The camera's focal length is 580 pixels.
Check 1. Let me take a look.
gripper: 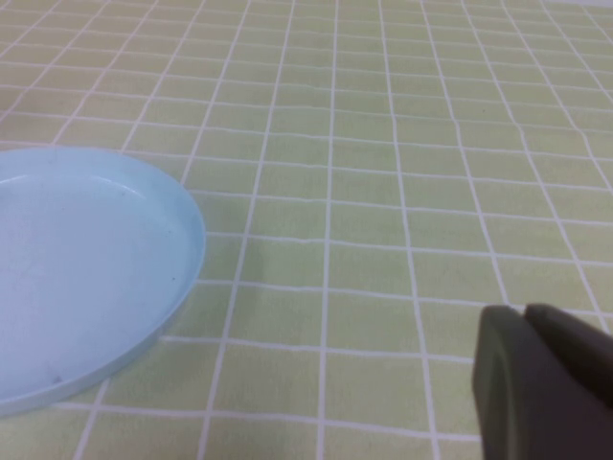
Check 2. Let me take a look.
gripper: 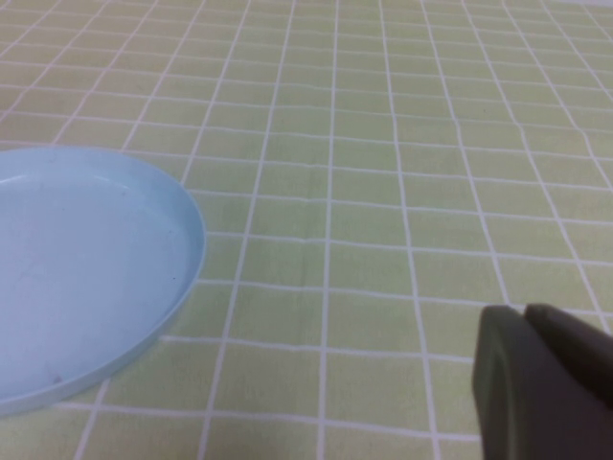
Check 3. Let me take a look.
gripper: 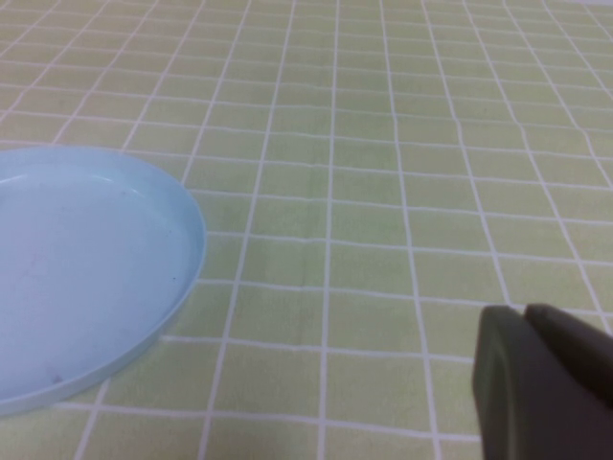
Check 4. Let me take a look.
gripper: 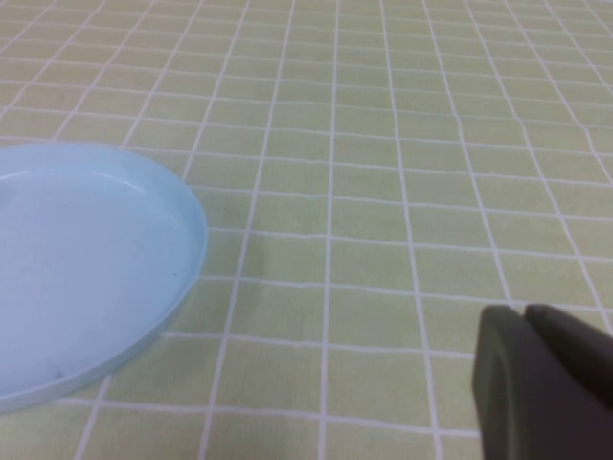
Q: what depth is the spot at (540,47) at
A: I'd say 58.4 centimetres.
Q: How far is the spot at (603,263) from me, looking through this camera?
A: Its depth is about 35.4 centimetres.
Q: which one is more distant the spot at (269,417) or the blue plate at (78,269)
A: the blue plate at (78,269)
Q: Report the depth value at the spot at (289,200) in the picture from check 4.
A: Depth: 37.9 centimetres.
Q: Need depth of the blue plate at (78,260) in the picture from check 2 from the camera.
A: Close to 32.8 centimetres.
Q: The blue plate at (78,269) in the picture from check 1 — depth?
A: Depth: 32.3 centimetres.
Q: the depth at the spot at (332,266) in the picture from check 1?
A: I'd say 33.9 centimetres.
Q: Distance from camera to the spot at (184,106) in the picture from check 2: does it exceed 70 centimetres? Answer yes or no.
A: no
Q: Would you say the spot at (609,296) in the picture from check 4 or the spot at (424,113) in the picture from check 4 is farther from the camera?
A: The spot at (424,113) in the picture from check 4 lies farther out.
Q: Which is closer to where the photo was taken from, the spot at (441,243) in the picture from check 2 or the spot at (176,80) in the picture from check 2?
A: The spot at (441,243) in the picture from check 2 is nearer the lens.
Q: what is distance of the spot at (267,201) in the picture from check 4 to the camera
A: The spot at (267,201) in the picture from check 4 sits about 37.7 centimetres away.
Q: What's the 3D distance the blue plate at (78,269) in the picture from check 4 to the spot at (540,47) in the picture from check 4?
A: Straight line: 49.2 centimetres.
